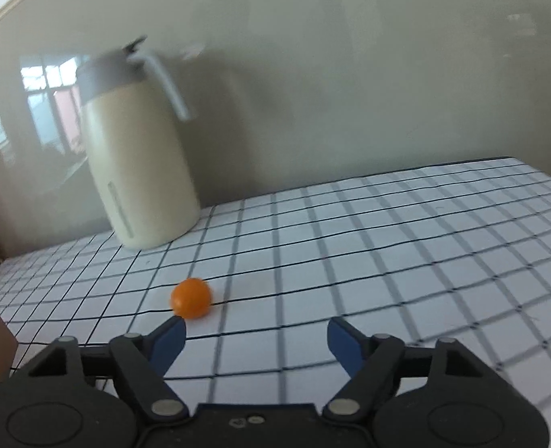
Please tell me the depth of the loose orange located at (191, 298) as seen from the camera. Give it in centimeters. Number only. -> 23.2
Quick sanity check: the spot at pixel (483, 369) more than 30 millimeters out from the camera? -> Yep
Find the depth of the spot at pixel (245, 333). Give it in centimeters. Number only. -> 21.9
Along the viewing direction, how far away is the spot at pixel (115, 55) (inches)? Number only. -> 11.5
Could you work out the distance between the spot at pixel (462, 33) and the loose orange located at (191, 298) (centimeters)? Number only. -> 59.2
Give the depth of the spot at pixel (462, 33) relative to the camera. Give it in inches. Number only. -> 14.8
